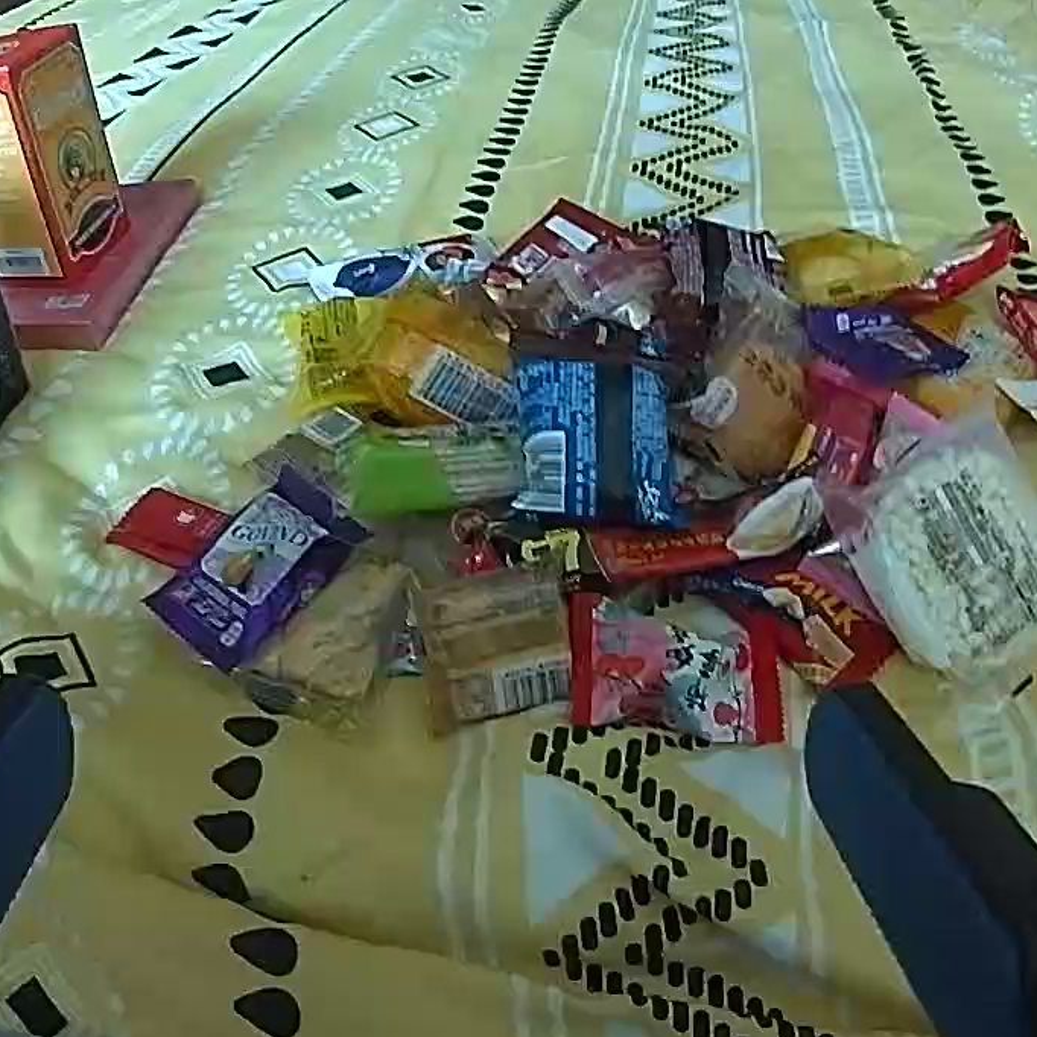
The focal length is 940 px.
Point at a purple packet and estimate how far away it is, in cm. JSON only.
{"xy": [282, 551], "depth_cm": 32.5}
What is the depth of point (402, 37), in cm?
80.8
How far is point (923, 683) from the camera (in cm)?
26.3
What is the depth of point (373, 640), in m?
0.298
